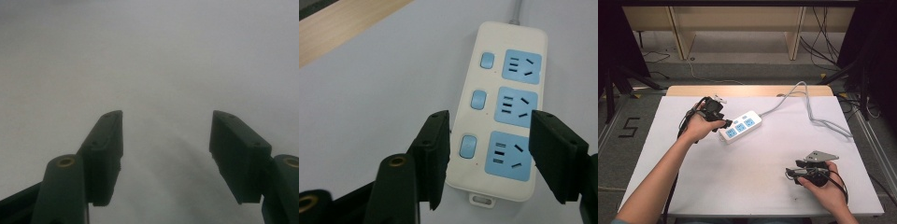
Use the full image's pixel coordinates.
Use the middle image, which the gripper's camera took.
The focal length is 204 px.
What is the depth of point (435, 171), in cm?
7.3
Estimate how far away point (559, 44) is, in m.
0.24
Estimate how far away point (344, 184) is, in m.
0.18
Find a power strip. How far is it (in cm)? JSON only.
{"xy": [504, 111], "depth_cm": 17.2}
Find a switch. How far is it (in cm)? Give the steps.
Location: (467, 146)
Edges: (465, 158), (470, 135)
Apparent size = √((470 − 465)² + (158 − 135)²) = 24 px
Real size ≈ 1.8 cm
Distance from the camera = focal length × real size / apparent size = 204 × 1.8 / 24 = 15.3 cm
